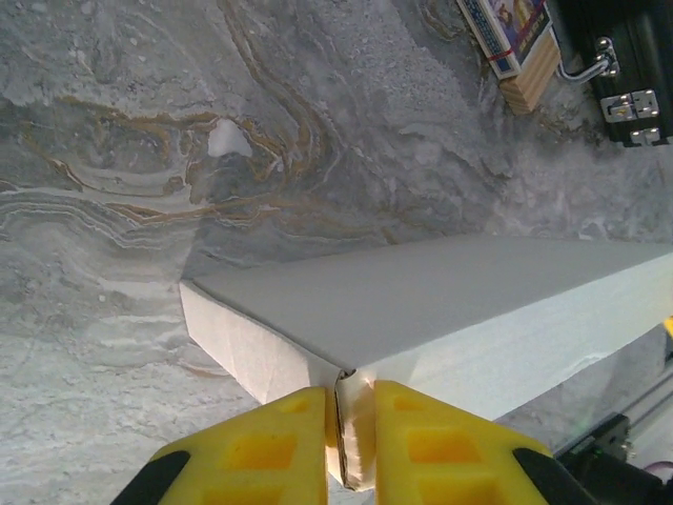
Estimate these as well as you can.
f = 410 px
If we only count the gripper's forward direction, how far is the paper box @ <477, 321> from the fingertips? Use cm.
Around 2.8 cm

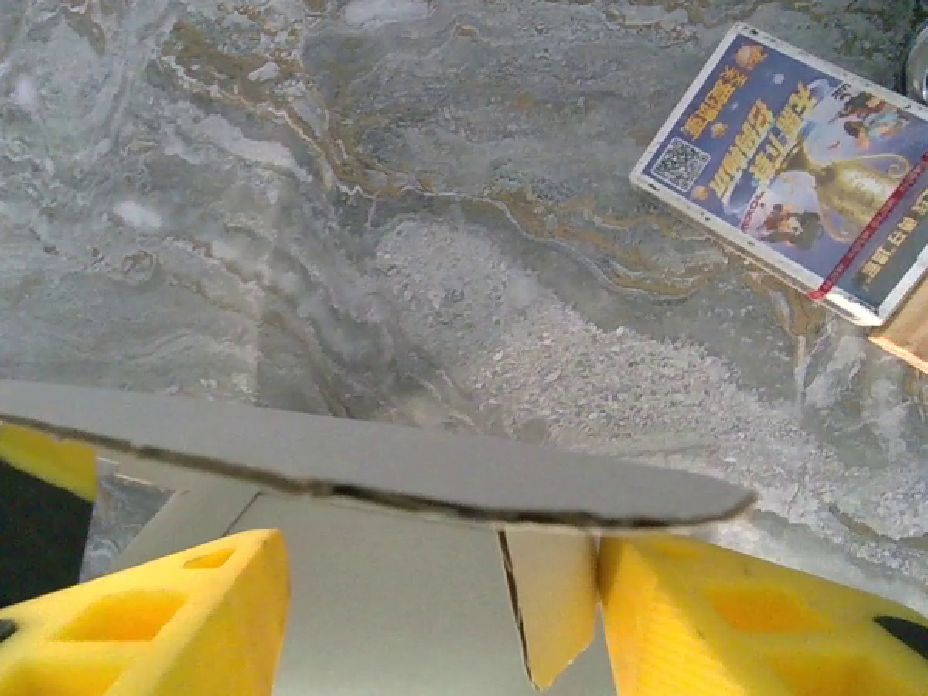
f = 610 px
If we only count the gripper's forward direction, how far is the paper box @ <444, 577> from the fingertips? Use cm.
Around 10.4 cm

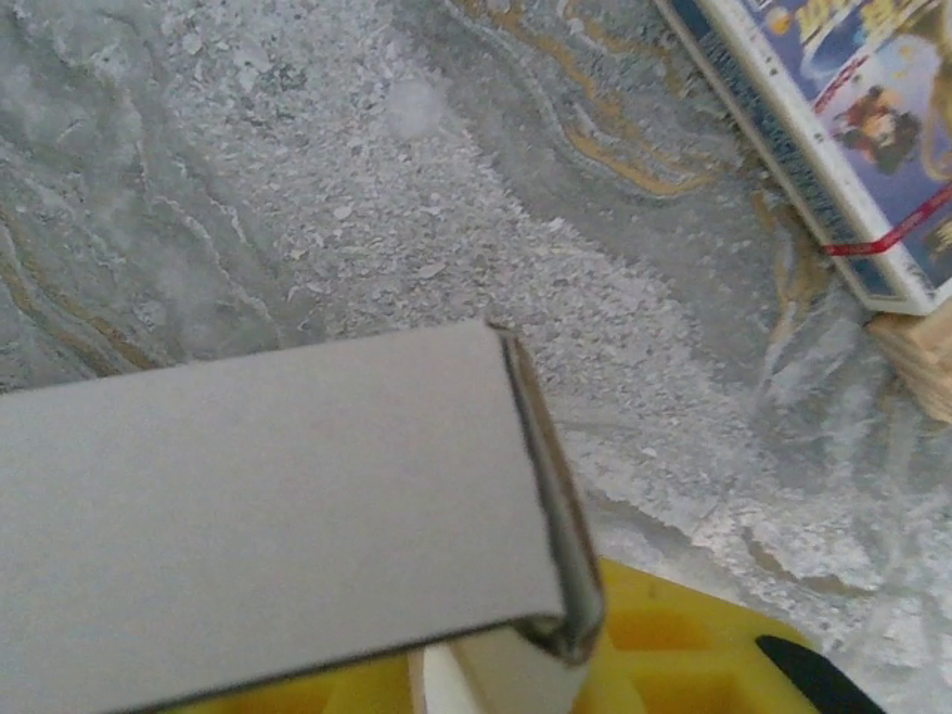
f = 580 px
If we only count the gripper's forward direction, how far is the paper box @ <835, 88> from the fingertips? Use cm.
Around 5.1 cm

